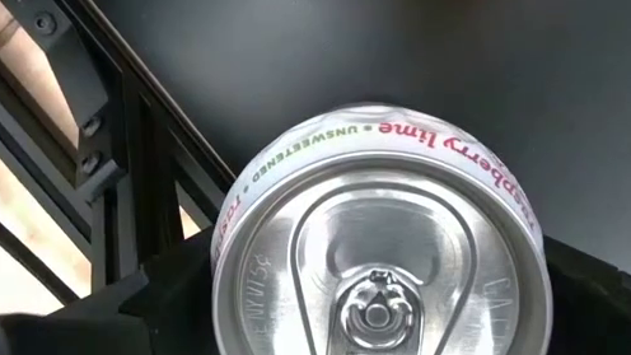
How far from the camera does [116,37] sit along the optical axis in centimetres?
17.0

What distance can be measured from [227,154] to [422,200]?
12.2cm

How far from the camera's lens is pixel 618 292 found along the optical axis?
0.210 ft

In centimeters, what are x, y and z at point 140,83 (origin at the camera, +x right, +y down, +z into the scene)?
(-7.2, -3.9, 17.0)

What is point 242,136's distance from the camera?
0.574 ft

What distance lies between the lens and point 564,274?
7.1cm

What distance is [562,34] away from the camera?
0.16 metres

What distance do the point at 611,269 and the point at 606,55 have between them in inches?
4.92

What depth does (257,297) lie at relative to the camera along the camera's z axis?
79mm

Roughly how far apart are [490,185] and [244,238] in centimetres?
4.3

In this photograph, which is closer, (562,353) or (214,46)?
(562,353)

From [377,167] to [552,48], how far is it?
0.435 ft

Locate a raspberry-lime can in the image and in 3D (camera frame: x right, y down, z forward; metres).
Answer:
[379, 266], at (0.012, 0.016, 0.074)

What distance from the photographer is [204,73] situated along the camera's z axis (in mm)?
170

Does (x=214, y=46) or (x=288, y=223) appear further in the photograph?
(x=214, y=46)

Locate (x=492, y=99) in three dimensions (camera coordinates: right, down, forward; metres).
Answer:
(0.073, -0.032, 0.165)

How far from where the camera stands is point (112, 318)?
56 millimetres
